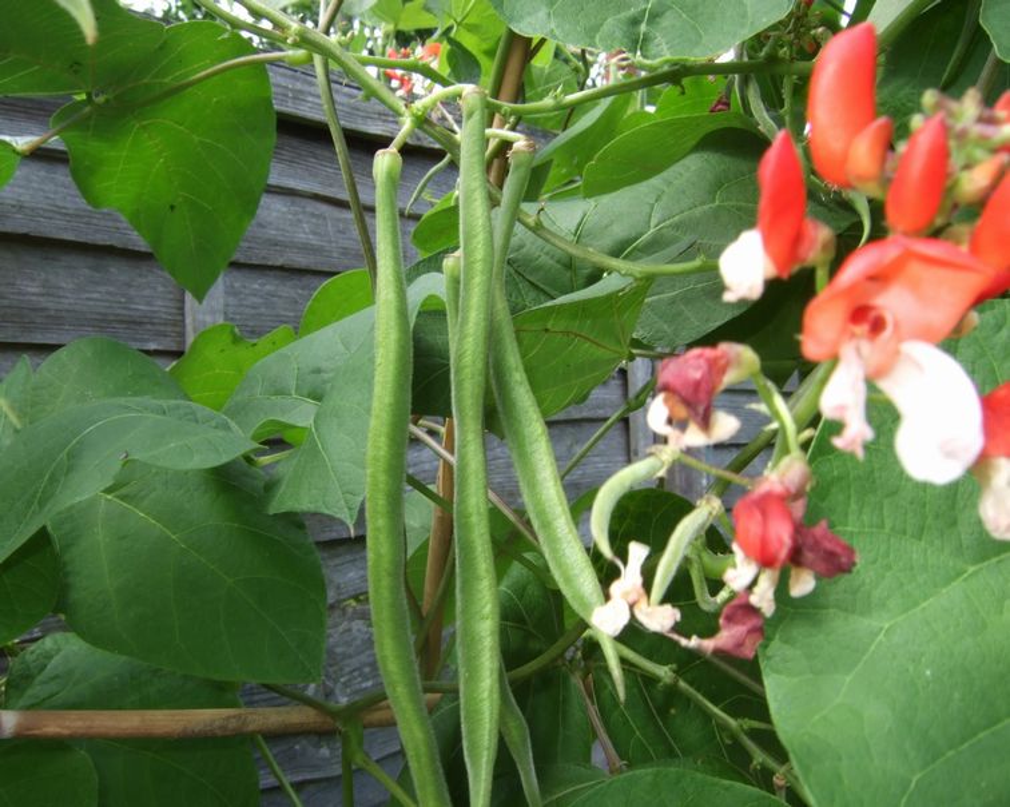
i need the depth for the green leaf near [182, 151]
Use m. Seen from the camera, the green leaf near [182, 151] lies at a depth of 0.728 m.
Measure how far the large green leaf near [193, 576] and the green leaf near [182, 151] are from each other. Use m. The green leaf near [182, 151] lies at a distance from the large green leaf near [193, 576] of about 0.230 m.
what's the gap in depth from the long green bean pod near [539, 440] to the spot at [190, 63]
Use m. Relative to the long green bean pod near [539, 440], the spot at [190, 63] is further back by 0.198 m.
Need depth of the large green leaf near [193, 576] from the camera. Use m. The z-distance from the camera to the large green leaf near [193, 576] is 0.596 m.
